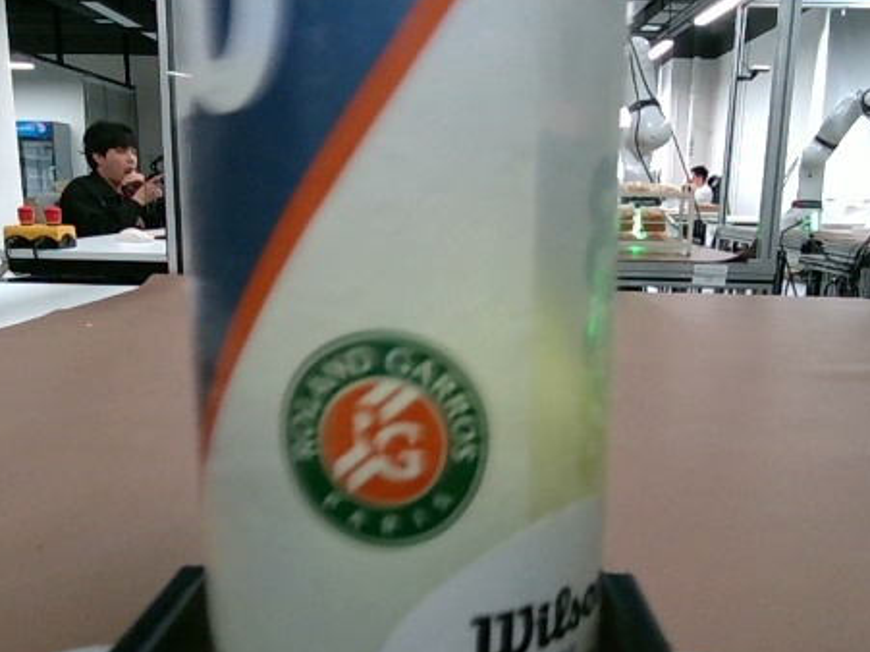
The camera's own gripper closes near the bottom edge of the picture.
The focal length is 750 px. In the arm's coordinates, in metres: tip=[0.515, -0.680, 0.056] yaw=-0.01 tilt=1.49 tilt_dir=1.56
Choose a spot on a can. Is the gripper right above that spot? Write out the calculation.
Can: pixel (398, 37)
Going straight down, the gripper lands: below the picture
Offset right in the picture ~ 0.002 m
Offset up in the picture ~ -0.051 m (measured parallel to the ground, though from here the point appears above the landing spot)
Picture right, in the arm's axes = (cos(yaw), sin(yaw)) = (cos(-0.01), sin(-0.01)) = (1.000, -0.010)
Picture up, in the arm's axes = (-sin(yaw), cos(yaw)) = (0.010, 1.000)
Move = offset right * picture right + offset up * picture up = 0.002 * (1.000, -0.010) + (-0.051) * (0.010, 1.000) = (0.001, -0.051) m
Target = tip + move = (0.515, -0.680) + (0.001, -0.051) = (0.516, -0.731) m
Distance to move = sqrt(0.001**2 + (-0.051)**2) = 0.051 m
Lined up (within 0.02 m)? 0.051 >= 0.02, so no
